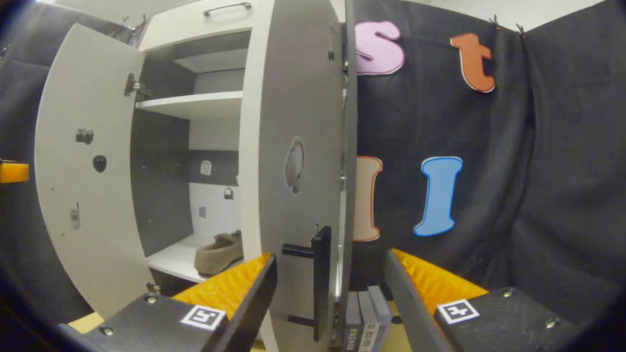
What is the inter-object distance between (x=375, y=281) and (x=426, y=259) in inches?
7.62

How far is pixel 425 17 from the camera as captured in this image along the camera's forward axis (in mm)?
612

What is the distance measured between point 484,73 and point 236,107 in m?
0.825

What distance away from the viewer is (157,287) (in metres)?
0.478

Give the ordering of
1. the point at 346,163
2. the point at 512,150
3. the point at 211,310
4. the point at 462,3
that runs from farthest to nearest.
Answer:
the point at 462,3, the point at 512,150, the point at 346,163, the point at 211,310

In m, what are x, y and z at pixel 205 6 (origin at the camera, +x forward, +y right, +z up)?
(0.376, -0.272, 0.452)

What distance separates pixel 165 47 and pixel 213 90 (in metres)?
0.282

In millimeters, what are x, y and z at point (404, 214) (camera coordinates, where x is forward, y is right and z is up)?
(678, 280, -140)

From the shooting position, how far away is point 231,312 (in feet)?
0.267

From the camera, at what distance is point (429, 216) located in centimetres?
66.9

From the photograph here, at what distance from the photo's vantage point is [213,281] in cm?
10.7

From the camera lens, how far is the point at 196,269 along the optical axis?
1.503ft

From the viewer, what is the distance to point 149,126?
51.0cm

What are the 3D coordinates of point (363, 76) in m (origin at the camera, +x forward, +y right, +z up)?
(0.645, 0.154, 0.345)

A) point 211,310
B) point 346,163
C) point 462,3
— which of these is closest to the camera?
point 211,310

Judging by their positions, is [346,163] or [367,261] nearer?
[346,163]

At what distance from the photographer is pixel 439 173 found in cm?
65.0

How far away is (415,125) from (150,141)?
772 millimetres

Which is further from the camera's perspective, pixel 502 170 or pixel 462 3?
pixel 462 3

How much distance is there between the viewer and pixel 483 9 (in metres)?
1.014

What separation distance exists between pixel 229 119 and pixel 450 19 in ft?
3.123

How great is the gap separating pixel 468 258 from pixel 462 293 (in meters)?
0.825
